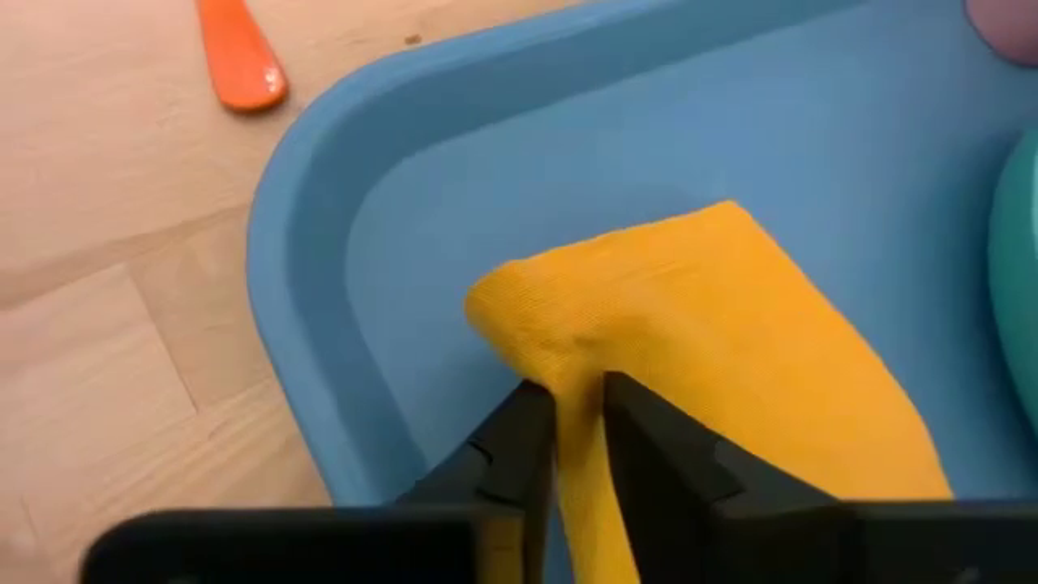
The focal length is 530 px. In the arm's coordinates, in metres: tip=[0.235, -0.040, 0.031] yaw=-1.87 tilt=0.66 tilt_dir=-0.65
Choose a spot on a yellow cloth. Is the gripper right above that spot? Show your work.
Yellow cloth: at (714, 343)
Where the gripper would land: (572, 389)
Error right in the picture ≈ 0.040 m
Error up in the picture ≈ 0.013 m
Picture right, in the arm's axes = (cos(yaw), sin(yaw)) = (cos(-1.87), sin(-1.87)) = (-0.295, -0.956)
Picture up, in the arm's axes = (-sin(yaw), cos(yaw)) = (0.956, -0.295)
Move = error right × picture right + error up × picture up = 0.040 × (-0.295, -0.956) + 0.013 × (0.956, -0.295) = (0.001, -0.042) m
Goal = tip + move = (0.235, -0.040) + (0.001, -0.042) = (0.236, -0.082) m
Distance to move = √(0.001² + (-0.042)²) = 0.042 m
Lined up (within 0.02 m)? 0.042 ≥ 0.02, so no
